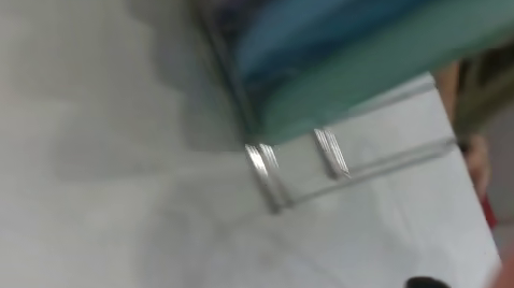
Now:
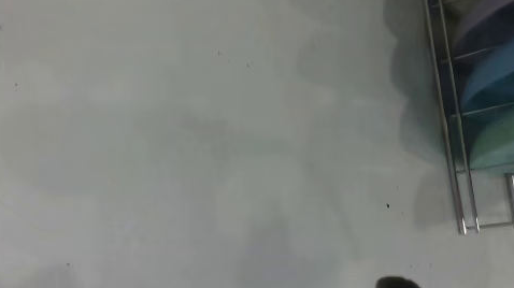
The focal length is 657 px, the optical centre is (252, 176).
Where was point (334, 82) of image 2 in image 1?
[68, 75]
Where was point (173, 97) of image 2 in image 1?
out of view
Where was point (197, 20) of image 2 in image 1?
out of view
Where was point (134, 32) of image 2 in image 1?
out of view
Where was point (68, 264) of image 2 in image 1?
out of view
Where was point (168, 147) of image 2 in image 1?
out of view
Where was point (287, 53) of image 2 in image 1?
out of view
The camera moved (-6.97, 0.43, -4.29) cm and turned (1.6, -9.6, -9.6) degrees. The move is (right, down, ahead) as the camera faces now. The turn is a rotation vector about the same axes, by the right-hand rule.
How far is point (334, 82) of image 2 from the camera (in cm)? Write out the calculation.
Match in image 1: (68, 75)
Lens distortion: small
Corrected for the turn = (68, 75) rotated by (-1.6, 9.6, 9.6) degrees = (199, 77)
Parallax in x = 199 - 334 = -135 px
Pixels from centre = 199 - 252 = -53 px
Depth = (focal length * move right - pixels from centre * move ahead) / parallax = (657 * (-6.97) - (-53) * (-4.29)) / (-135) = (-4579.29 - 227.37) / (-135) = -4806.66 / (-135) = 35.6 cm
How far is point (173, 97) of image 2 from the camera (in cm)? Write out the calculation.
Match in image 1: out of view, so can't triangulate
Estimated depth ~ 27.1 cm
